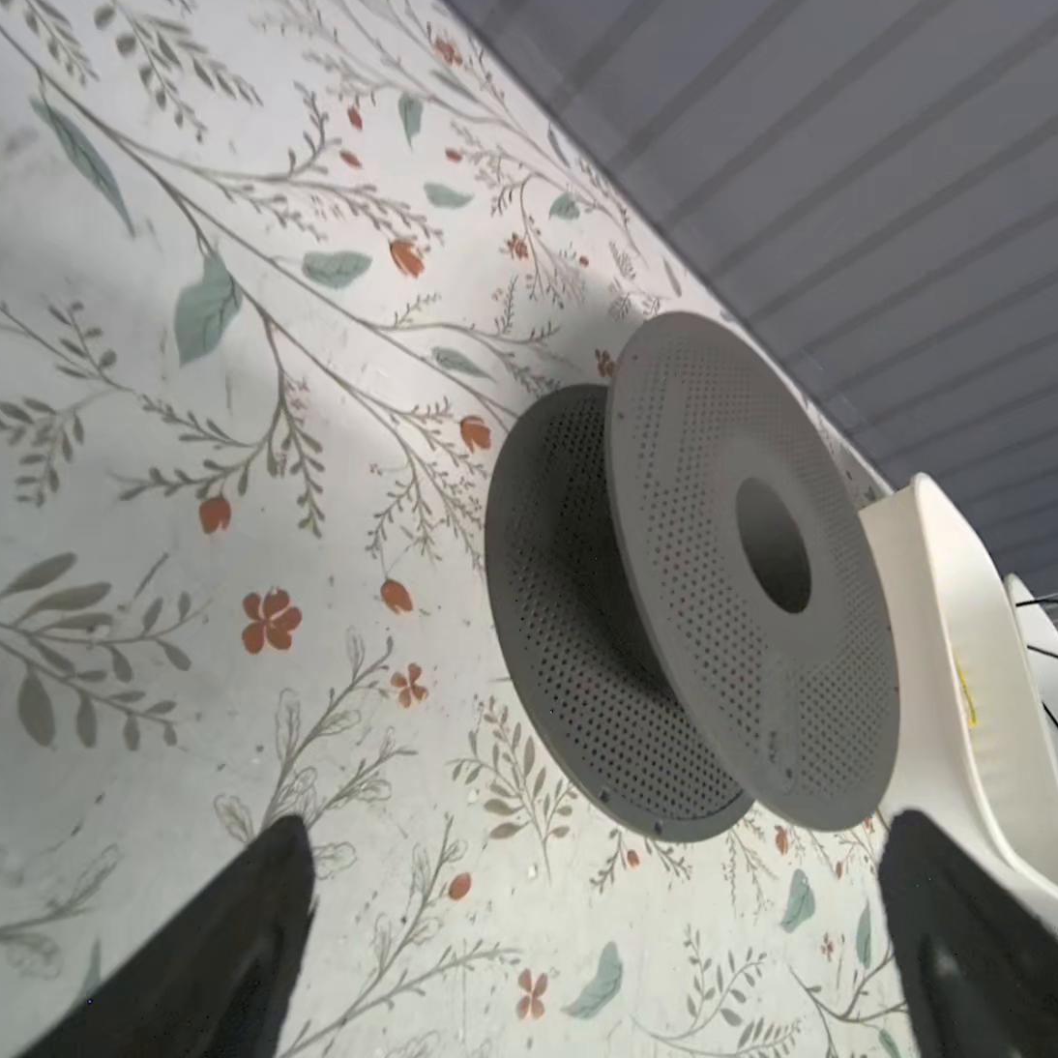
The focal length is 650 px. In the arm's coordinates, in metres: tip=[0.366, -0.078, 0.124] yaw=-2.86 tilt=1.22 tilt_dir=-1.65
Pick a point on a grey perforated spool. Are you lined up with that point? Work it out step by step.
Grey perforated spool: at (619, 733)
Going straight down, the gripper lands at: (278, 904)
Offset right in the image ≈ 0.118 m
Offset up in the image ≈ 0.059 m
Image right, in the arm's axes = (cos(yaw), sin(yaw)) = (cos(-2.86), sin(-2.86)) = (-0.961, -0.278)
Image up, in the arm's axes = (-sin(yaw), cos(yaw)) = (0.278, -0.961)
Move = offset right × image right + offset up × image up = 0.118 × (-0.961, -0.278) + 0.059 × (0.278, -0.961) = (-0.097, -0.090) m
Target = tip + move = (0.366, -0.078) + (-0.097, -0.090) = (0.269, -0.168) m
Length of the move = √((-0.097)² + (-0.090)²) = 0.132 m
Lined up (within 0.02 m)? 0.132 ≥ 0.02, so no
